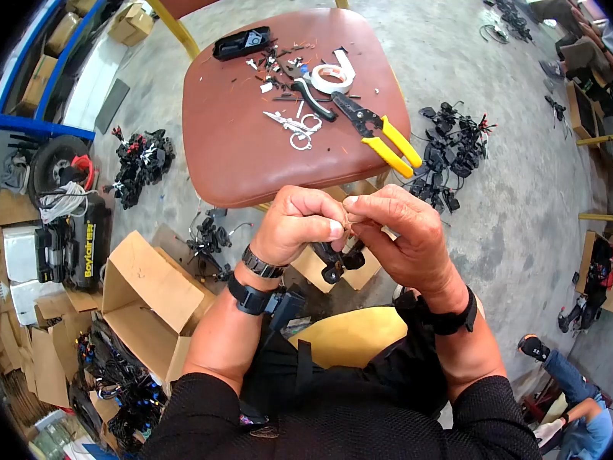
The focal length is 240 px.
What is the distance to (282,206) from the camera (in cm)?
24.8

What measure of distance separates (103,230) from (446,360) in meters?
1.510

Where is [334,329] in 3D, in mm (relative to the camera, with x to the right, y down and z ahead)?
(67, 246, 542)

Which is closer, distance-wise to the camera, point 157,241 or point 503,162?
point 503,162

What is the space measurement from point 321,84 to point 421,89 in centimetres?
65.0

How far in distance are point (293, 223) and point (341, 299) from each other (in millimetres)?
633

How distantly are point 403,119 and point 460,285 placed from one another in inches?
9.86

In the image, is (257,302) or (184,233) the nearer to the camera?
(257,302)

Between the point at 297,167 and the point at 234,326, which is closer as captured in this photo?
the point at 234,326

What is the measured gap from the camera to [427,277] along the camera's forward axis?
0.686 feet

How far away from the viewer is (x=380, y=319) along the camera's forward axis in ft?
1.748

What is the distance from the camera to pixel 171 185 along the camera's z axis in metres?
0.870

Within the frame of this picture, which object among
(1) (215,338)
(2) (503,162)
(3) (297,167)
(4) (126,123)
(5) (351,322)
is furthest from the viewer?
(4) (126,123)

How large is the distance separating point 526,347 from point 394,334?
93.9 centimetres

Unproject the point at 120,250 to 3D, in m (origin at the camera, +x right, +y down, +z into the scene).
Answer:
(-0.653, 0.069, 0.632)

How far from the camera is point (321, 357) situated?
1.696 feet

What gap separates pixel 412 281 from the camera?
21.8cm

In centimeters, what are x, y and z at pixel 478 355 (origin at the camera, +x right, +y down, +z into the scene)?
(22.8, 16.7, 21.7)

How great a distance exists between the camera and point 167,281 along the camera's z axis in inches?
24.95

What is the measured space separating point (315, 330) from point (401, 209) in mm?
458

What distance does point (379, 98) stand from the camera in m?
0.309

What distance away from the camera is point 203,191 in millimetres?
370

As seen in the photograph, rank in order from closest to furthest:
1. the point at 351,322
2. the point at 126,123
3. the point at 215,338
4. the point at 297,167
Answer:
the point at 215,338
the point at 297,167
the point at 351,322
the point at 126,123
